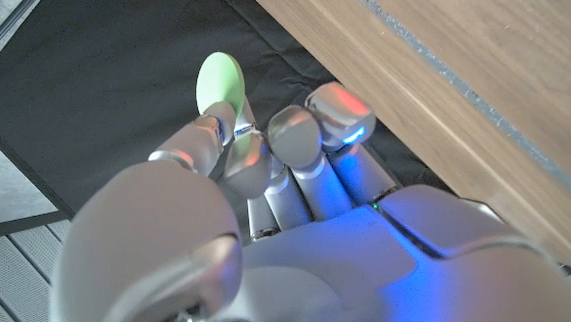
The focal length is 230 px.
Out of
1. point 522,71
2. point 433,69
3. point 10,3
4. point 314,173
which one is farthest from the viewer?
point 10,3

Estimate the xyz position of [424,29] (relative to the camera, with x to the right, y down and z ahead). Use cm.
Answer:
(17.1, -15.0, 30.2)

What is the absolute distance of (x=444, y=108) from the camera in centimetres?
38.3

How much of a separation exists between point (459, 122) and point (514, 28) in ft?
0.555

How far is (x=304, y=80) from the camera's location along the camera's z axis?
2.130ft

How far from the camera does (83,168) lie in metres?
0.667

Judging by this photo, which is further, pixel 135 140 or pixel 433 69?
pixel 135 140

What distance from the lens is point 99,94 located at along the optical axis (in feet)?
2.142

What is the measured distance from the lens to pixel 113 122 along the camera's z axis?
2.159 feet

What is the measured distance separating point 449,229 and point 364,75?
0.466 meters

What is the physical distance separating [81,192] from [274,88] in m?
0.679

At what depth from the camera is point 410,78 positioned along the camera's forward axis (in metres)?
0.387

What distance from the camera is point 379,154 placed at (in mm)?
629

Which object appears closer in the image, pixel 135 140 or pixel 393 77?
pixel 393 77

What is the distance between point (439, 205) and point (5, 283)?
1.735 metres

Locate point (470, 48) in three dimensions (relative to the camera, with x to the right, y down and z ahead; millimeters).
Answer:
(209, -117, 280)

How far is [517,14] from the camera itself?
0.225 m
